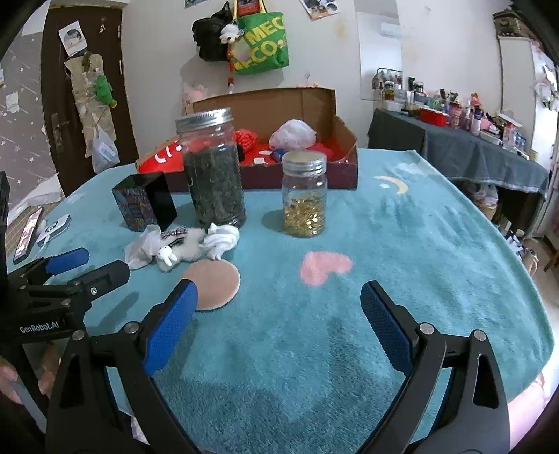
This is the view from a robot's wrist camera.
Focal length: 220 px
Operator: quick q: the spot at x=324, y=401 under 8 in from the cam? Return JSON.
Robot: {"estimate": true}
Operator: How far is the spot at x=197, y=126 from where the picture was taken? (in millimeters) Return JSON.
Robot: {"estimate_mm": 165}
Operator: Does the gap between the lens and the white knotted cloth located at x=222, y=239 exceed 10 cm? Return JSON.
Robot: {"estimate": true}
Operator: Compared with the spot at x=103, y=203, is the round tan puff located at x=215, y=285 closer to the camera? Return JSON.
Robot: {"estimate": true}
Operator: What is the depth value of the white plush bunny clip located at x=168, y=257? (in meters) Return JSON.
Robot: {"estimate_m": 0.181}
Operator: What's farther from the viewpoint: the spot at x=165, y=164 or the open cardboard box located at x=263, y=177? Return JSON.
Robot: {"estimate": "spot at x=165, y=164"}
